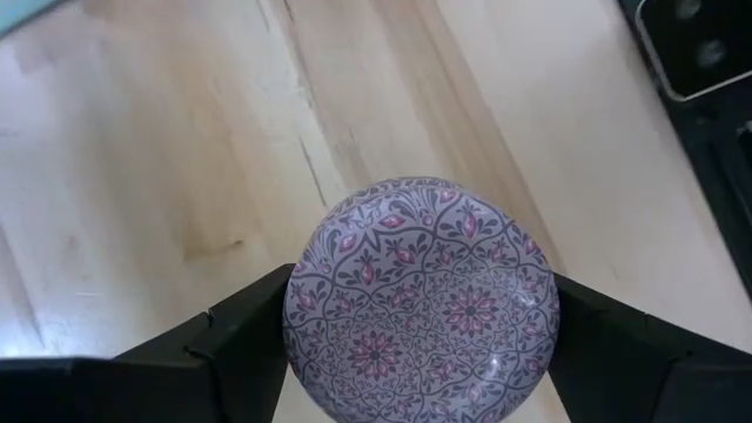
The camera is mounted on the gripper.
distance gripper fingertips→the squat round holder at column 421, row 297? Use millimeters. 29 mm.
